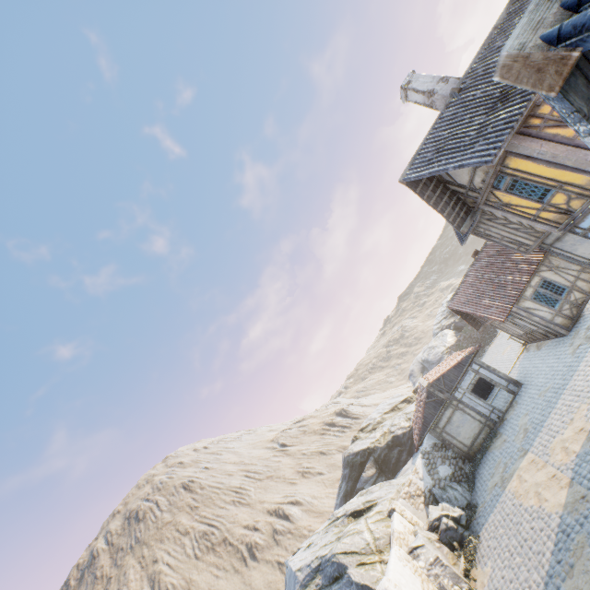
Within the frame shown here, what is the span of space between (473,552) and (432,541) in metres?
1.70

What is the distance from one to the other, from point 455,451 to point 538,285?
11.4 metres

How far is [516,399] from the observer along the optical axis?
59.1 feet

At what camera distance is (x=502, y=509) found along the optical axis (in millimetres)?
12750

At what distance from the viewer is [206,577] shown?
4141 centimetres

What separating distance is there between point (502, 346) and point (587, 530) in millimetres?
23165

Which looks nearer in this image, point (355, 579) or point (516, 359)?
point (355, 579)

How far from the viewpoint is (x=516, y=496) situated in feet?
40.5

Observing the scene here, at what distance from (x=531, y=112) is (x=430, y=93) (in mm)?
5147

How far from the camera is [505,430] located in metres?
17.0

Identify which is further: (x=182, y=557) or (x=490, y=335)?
(x=182, y=557)

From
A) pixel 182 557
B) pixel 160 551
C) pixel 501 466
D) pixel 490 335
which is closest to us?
pixel 501 466

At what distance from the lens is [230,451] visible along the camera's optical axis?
245ft

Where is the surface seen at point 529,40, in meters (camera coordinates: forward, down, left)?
(1.45, -1.25, -1.15)

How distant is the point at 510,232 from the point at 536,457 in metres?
10.3

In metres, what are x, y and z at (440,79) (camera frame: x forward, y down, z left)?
(12.79, -9.33, -6.29)

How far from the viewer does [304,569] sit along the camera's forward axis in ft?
53.8

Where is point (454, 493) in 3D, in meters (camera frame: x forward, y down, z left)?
(16.59, 11.17, -9.00)

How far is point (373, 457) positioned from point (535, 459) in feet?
65.8

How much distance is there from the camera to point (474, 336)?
36.8 metres

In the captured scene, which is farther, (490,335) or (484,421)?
(490,335)

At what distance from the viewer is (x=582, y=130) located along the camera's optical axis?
164 cm

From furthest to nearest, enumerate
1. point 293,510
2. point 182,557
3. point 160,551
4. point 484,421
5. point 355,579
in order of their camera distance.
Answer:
point 160,551 → point 182,557 → point 293,510 → point 484,421 → point 355,579
